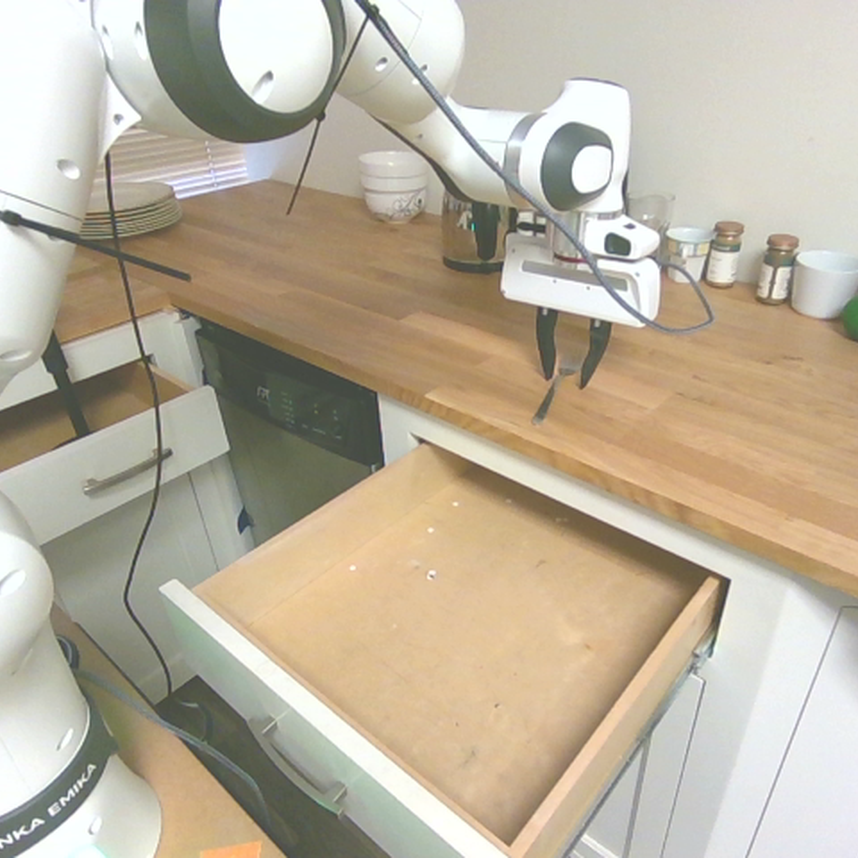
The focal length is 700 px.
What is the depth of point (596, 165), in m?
0.697
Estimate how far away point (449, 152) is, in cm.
72.0
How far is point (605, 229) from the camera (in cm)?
76.4
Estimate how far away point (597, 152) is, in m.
0.692
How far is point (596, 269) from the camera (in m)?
0.804
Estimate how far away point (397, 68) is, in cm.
48.9
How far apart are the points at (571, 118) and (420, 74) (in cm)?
22.3
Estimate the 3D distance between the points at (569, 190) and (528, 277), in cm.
18.4
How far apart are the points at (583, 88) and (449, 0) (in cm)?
25.1
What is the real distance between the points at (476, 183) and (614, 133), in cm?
15.3
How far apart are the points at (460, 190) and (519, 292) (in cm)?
16.3
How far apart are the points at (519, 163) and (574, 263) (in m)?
0.157
